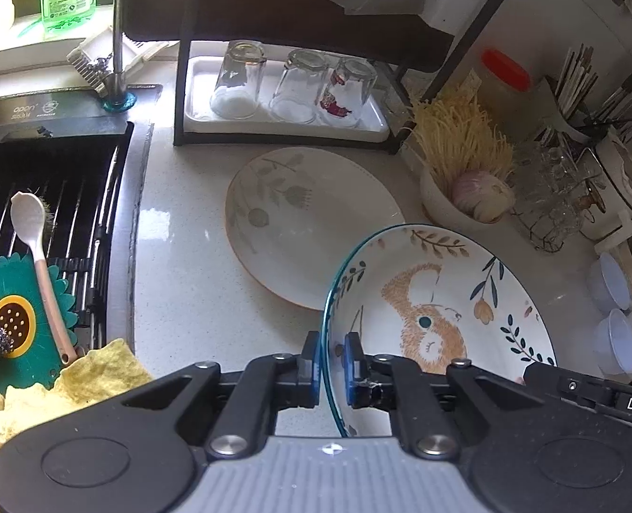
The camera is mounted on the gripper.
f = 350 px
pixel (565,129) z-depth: 52 cm
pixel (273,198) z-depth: 36 cm
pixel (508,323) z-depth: 22 cm
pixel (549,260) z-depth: 50 cm
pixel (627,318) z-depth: 45 cm
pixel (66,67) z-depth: 37 cm
